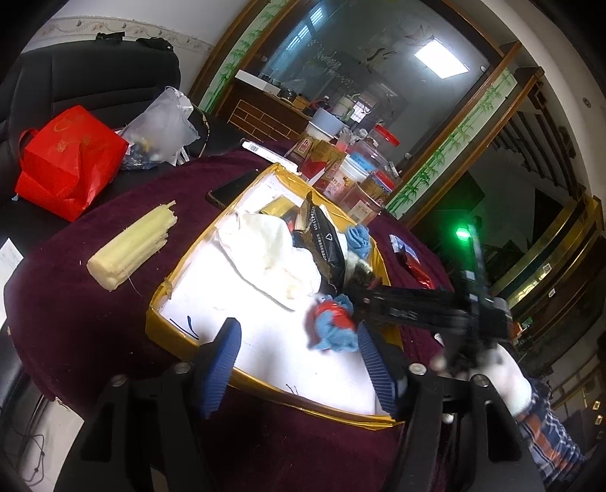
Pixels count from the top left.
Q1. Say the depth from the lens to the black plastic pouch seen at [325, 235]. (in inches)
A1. ~11.1 inches

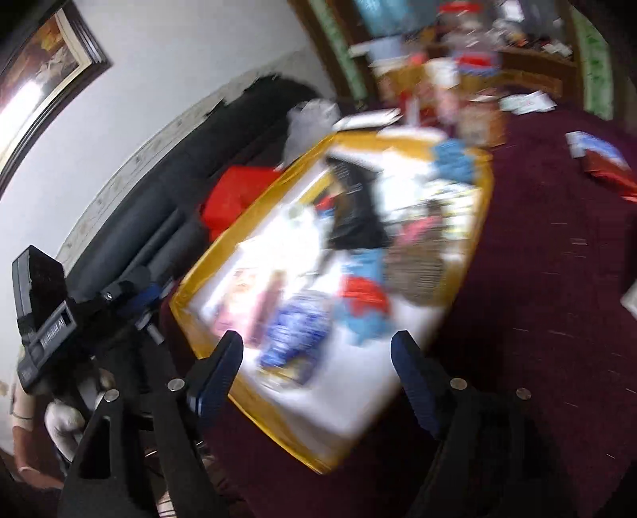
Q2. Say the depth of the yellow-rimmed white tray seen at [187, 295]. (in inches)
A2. ~9.6 inches

